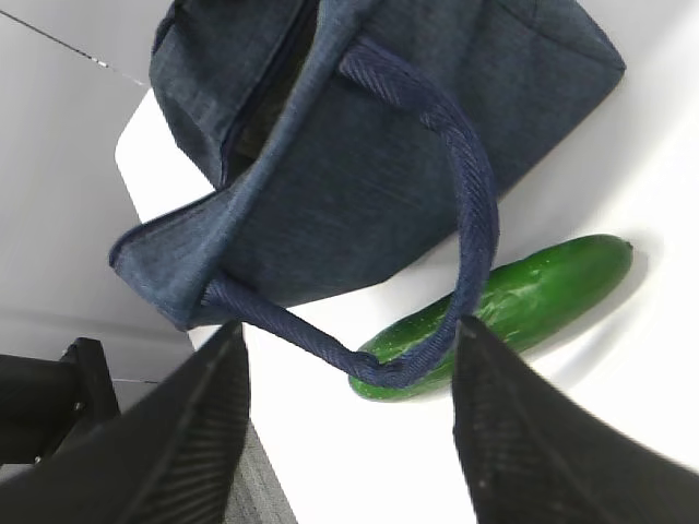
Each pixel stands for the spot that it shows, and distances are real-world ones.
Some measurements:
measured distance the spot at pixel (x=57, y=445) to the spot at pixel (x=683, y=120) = 547 mm
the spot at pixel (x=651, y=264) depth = 272 mm
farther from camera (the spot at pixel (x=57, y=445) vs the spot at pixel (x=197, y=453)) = the spot at pixel (x=57, y=445)
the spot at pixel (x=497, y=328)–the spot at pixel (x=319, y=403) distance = 173 mm
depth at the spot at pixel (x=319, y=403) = 395 mm
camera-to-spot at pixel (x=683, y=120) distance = 282 mm
